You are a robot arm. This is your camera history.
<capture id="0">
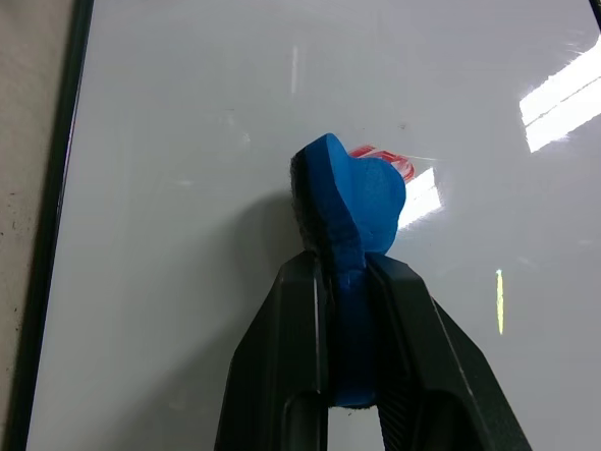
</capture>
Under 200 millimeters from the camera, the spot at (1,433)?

yes

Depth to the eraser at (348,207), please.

I'd estimate 100 millimeters.

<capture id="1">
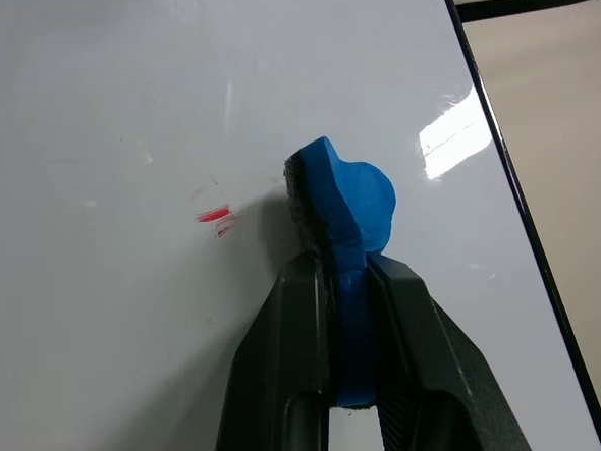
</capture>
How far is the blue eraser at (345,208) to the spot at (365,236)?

It comes to 9 millimeters.

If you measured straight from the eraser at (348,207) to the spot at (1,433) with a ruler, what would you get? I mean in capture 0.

Roughly 105 millimeters in a straight line.

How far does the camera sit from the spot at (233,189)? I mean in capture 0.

Roughly 124 millimeters.

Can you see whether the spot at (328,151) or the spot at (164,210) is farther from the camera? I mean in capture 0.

The spot at (164,210) sits farther back.

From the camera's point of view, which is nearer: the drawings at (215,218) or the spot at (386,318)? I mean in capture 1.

The spot at (386,318), it seems.

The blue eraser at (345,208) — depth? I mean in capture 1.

Looks like 97 millimeters.

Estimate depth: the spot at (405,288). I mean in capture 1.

Depth: 77 millimeters.

